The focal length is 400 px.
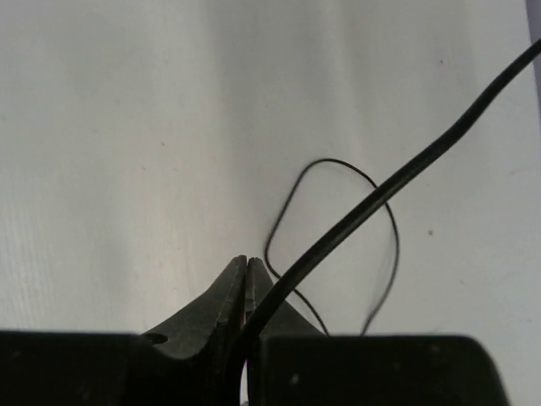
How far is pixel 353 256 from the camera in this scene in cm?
41.6

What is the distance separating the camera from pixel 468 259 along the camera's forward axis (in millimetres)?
478

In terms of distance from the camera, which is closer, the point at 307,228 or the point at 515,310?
the point at 307,228

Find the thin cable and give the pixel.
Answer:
(415, 167)

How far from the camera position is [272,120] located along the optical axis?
39.4 centimetres

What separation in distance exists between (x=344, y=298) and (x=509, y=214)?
26.7 cm

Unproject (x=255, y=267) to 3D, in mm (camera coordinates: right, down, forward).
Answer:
(-5, 21, 129)

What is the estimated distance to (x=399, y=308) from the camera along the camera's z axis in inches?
17.08

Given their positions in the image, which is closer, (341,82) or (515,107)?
(341,82)

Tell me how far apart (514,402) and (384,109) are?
40.0 cm

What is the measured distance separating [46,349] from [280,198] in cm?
35.9

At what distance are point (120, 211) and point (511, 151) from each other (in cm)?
48.5

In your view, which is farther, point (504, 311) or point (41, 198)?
point (504, 311)

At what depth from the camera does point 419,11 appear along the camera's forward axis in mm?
480

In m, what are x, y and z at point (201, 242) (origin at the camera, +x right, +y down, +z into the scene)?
(-0.062, 0.036, 0.356)

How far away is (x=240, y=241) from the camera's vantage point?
0.370m

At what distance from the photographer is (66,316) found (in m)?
0.308

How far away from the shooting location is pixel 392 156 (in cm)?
44.8
